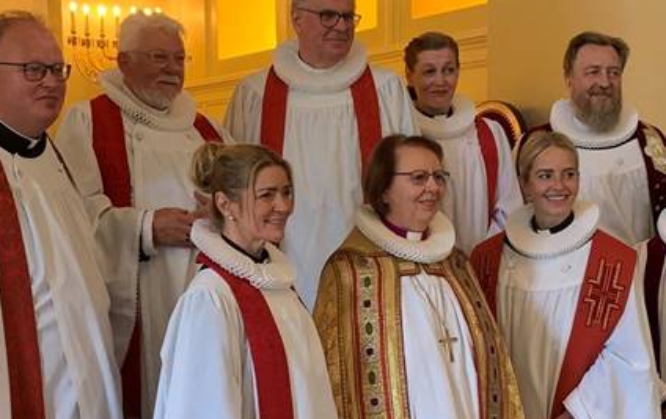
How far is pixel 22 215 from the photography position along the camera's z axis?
2.86 metres

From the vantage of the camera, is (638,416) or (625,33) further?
(625,33)

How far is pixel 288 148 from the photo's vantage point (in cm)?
360

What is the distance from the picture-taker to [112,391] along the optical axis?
2.91m

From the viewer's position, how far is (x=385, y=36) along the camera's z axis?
686 centimetres

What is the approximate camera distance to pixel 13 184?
2.86 meters

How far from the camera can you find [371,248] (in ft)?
9.67

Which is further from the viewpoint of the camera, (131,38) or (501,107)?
(501,107)

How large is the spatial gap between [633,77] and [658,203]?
90 cm

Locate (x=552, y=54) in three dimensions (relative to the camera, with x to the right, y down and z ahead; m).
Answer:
(0.93, -0.66, 4.81)

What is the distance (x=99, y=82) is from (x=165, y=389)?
1240mm

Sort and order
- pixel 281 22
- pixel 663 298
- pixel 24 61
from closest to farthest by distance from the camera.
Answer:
pixel 24 61, pixel 663 298, pixel 281 22

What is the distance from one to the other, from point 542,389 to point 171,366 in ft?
3.85

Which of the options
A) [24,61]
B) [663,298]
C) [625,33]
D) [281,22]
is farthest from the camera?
[281,22]

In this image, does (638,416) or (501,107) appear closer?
(638,416)

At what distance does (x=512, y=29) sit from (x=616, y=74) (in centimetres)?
144

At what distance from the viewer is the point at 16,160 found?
289 centimetres

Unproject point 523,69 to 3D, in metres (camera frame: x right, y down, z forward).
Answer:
(0.83, -0.61, 4.95)

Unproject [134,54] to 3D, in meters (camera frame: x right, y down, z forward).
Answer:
(-0.57, -0.45, 3.37)

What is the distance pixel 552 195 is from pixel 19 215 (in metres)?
1.41

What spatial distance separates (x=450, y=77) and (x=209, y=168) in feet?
4.24

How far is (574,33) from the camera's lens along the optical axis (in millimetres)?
4692

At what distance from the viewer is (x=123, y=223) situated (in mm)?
3190
